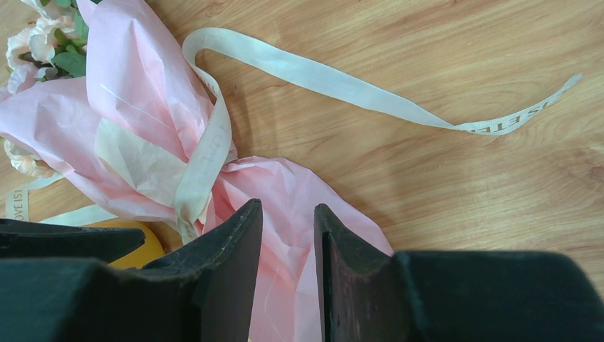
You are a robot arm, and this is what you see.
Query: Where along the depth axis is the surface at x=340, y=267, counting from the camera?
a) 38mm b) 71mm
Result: b)
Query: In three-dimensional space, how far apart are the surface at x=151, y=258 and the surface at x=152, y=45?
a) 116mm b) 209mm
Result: b)
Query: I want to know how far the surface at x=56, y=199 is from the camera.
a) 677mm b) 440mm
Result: b)
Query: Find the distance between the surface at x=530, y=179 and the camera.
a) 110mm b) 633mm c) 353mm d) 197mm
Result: d)
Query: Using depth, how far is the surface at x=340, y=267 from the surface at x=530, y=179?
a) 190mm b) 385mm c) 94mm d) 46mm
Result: a)
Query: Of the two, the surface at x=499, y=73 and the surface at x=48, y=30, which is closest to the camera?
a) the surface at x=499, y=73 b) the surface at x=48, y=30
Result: a)
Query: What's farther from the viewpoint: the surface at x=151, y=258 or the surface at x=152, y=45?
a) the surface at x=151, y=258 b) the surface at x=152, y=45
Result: a)
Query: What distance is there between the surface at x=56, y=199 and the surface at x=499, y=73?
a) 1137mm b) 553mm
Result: b)
